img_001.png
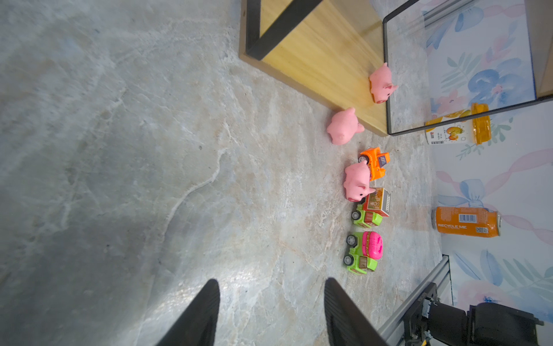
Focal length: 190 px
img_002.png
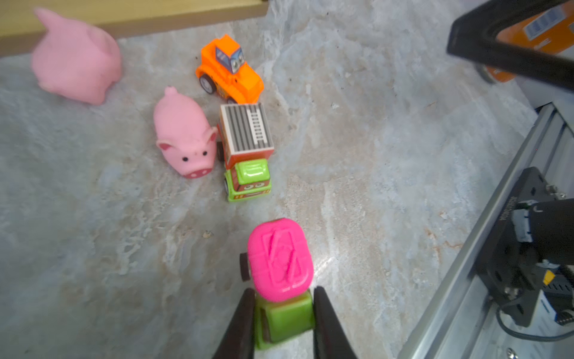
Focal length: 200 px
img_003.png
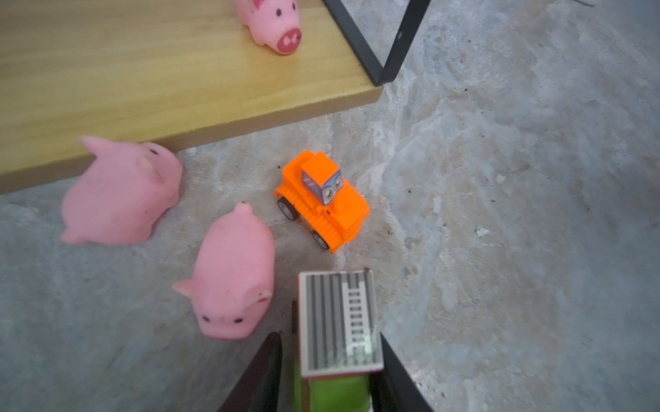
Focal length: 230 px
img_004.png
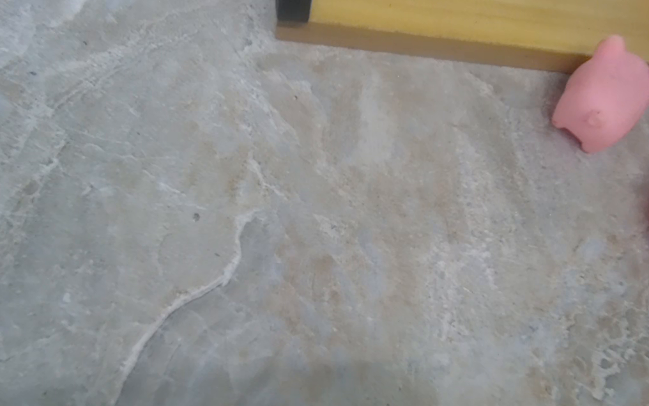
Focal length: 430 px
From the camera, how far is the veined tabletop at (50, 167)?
14 centimeters.
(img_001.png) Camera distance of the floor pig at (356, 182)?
24 centimeters.
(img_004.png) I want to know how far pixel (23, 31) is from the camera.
16 centimeters.
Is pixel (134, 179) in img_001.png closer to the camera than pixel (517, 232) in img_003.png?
Yes.
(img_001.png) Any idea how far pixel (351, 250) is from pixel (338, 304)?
19 centimeters.
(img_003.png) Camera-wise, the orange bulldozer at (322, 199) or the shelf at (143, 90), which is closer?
The orange bulldozer.
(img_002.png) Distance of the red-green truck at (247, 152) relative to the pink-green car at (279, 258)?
6 centimeters.
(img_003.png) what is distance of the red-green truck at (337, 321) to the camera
7 centimeters.
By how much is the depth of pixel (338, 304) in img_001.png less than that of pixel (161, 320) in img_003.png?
2 centimeters.
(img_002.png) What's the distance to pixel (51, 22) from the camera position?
10 centimeters.
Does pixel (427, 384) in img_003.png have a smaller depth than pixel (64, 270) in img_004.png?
Yes.
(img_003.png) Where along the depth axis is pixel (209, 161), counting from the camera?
13 centimeters.
